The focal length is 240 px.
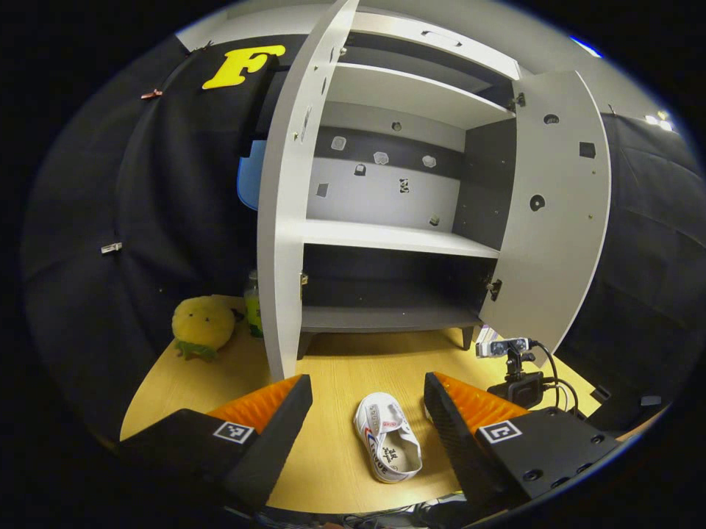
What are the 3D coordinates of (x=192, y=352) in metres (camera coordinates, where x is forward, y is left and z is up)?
(0.420, 0.381, -0.229)

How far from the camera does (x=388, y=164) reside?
652 millimetres

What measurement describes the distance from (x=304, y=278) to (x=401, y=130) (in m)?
0.587

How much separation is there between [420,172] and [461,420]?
73.8 centimetres

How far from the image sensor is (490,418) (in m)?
0.072

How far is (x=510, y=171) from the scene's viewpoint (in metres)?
0.452

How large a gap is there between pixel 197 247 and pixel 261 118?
0.563 m

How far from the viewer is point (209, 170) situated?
25.41 inches

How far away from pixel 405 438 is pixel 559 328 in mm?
362

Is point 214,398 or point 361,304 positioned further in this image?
point 361,304

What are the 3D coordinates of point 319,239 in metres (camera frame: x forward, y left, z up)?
(0.433, 0.063, 0.054)

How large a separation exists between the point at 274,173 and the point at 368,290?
1.788 feet

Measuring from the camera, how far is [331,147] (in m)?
0.619

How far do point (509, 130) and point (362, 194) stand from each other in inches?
19.28

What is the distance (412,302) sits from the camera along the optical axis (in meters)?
0.612

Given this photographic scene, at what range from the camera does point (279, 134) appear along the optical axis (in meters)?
0.139

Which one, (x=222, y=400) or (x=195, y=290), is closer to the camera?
(x=222, y=400)

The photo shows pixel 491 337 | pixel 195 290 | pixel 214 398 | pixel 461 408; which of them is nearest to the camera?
pixel 461 408

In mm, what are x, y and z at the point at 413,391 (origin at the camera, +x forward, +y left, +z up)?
(434, -130, -316)

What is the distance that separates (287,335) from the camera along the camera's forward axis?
0.856 feet

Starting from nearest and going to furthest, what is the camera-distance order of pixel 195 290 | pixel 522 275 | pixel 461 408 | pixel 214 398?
pixel 461 408
pixel 214 398
pixel 522 275
pixel 195 290

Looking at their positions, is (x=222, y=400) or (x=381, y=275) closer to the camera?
(x=222, y=400)

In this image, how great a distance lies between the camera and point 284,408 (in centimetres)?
9.7
